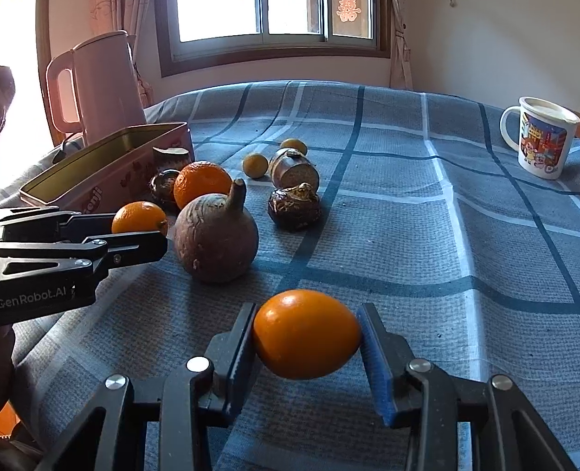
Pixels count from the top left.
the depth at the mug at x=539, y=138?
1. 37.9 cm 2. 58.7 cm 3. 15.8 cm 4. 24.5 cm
4. 24.5 cm
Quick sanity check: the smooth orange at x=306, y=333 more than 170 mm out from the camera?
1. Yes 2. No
2. No
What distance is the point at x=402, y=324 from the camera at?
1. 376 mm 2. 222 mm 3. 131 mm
3. 131 mm
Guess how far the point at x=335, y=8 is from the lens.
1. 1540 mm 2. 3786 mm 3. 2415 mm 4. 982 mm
1. 1540 mm
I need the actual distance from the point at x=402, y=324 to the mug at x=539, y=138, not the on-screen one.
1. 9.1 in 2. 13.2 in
2. 13.2 in
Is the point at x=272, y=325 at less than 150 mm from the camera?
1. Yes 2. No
1. Yes
